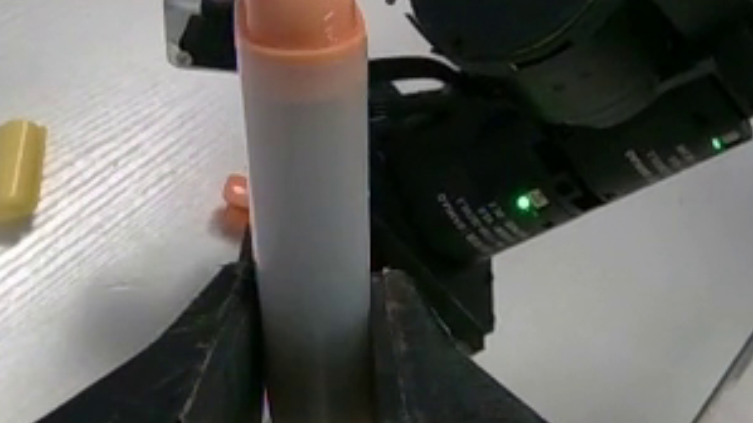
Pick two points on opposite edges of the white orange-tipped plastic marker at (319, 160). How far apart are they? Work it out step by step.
True size ≈ 1.4 cm
Edges: (249, 162), (365, 160)
Apparent size = √((365 − 249)² + (162 − 160)²) = 116 px
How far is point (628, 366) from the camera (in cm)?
48.4
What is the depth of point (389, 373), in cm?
10.2
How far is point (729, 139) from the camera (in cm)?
28.2
